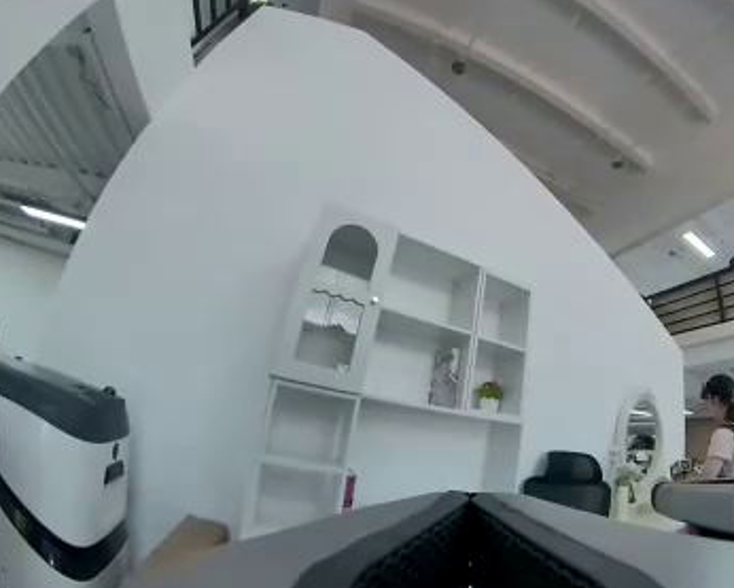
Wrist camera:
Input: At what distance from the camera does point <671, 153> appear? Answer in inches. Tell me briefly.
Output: From where the picture was taken, point <671, 153> is about 154.2 inches away.
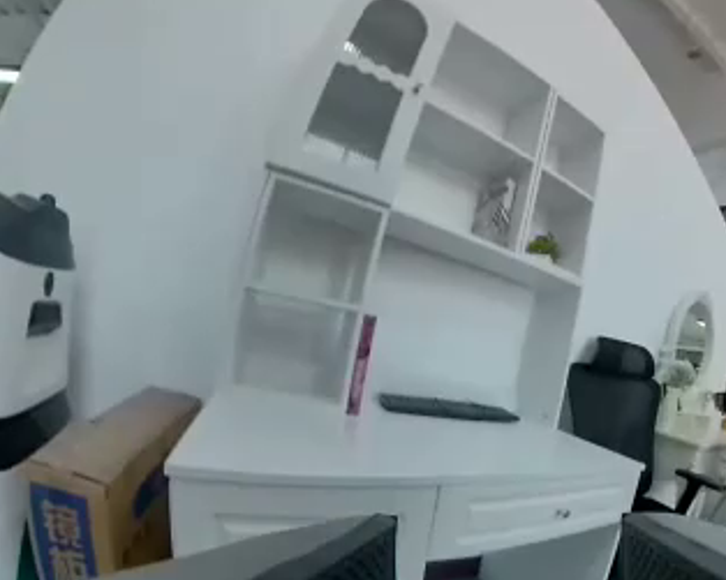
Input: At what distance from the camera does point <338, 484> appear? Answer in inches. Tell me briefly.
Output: From where the picture was taken, point <338, 484> is about 19.0 inches away.
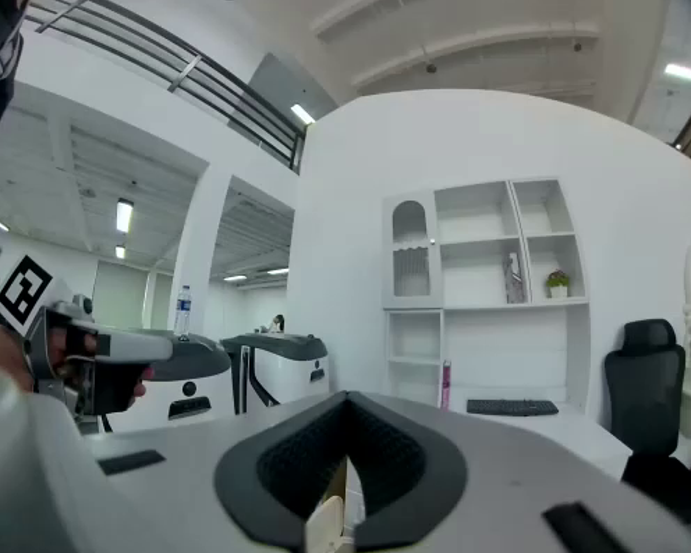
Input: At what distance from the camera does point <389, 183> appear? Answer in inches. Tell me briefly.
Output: From where the picture was taken, point <389, 183> is about 64.3 inches away.
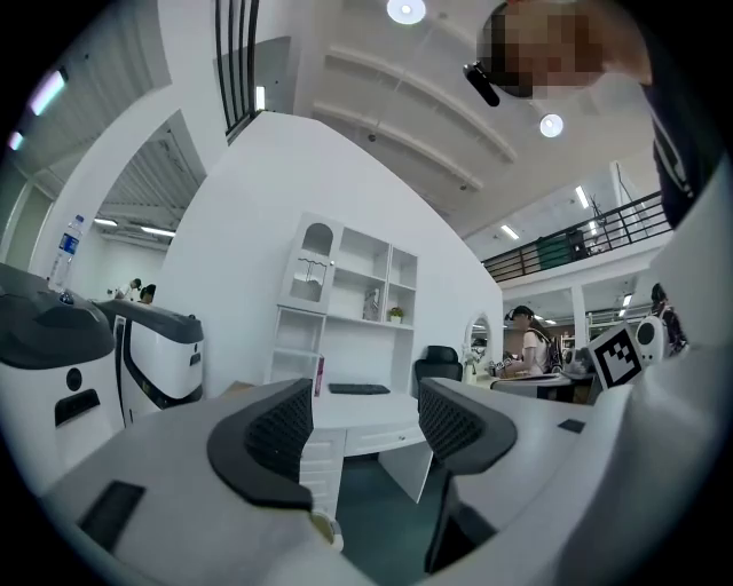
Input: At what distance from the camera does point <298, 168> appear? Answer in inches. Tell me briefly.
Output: From where the picture was taken, point <298, 168> is about 60.5 inches away.
